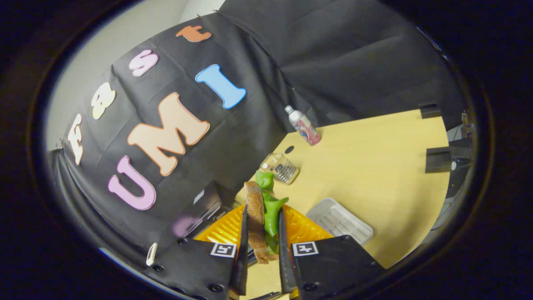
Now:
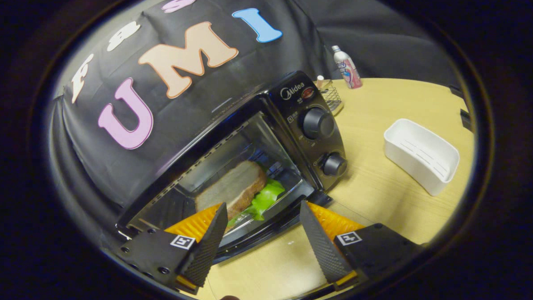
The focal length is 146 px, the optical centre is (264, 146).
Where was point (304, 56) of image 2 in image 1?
[270, 112]
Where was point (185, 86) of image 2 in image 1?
[173, 165]
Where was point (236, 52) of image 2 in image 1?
[207, 125]
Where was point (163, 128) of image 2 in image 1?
[165, 196]
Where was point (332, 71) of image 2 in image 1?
hidden
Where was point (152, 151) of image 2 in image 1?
[159, 210]
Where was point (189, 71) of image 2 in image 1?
[172, 151]
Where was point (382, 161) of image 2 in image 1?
hidden
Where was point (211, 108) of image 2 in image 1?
[198, 180]
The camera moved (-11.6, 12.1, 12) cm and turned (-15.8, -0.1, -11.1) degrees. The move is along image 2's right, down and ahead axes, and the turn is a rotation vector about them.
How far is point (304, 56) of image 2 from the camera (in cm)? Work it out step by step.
Same point in image 1: (270, 112)
Lens distortion: too large to triangulate
Depth by eye ≈ 64.4 cm
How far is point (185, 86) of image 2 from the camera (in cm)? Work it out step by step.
Same point in image 1: (173, 165)
Lens distortion: too large to triangulate
Depth by eye ≈ 48.4 cm
